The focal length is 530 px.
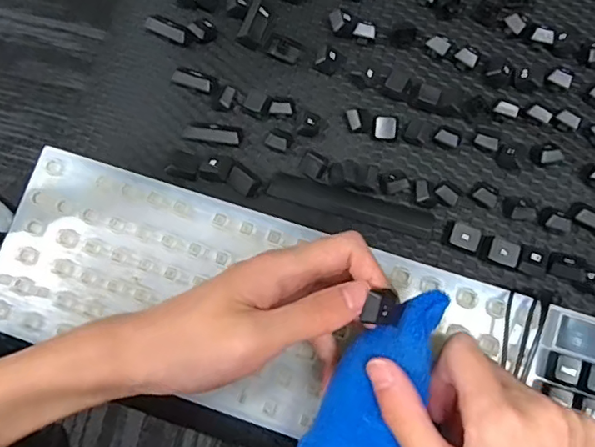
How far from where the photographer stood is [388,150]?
1.240ft

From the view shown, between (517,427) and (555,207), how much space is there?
0.177 meters

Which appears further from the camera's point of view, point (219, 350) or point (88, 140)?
point (88, 140)

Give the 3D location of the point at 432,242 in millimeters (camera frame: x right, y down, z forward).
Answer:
(92, 12, 365)

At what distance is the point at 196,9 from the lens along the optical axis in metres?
0.397

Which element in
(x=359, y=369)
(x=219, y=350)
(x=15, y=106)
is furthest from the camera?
(x=15, y=106)

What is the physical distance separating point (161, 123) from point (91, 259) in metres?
0.110

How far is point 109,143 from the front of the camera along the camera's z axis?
0.389 metres

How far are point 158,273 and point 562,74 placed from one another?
1.024 feet

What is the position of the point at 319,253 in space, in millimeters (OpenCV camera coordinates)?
(11, 15, 269)

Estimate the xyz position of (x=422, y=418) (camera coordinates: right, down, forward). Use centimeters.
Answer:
(6.1, 9.3, 26.7)

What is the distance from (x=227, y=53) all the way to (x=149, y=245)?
0.510 ft

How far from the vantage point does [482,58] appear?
0.387 metres

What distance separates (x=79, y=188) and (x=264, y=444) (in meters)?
0.209

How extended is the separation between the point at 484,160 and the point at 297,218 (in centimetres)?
13.9

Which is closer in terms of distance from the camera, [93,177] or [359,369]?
[359,369]

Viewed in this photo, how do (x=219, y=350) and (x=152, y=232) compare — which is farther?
(x=152, y=232)

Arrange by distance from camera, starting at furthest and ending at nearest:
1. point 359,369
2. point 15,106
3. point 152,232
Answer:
point 15,106
point 152,232
point 359,369

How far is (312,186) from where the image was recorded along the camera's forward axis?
0.371 metres

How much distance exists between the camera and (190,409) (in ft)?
1.152

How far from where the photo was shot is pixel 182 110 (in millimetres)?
392

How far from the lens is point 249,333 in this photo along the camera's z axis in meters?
0.247

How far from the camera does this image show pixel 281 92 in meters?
0.385
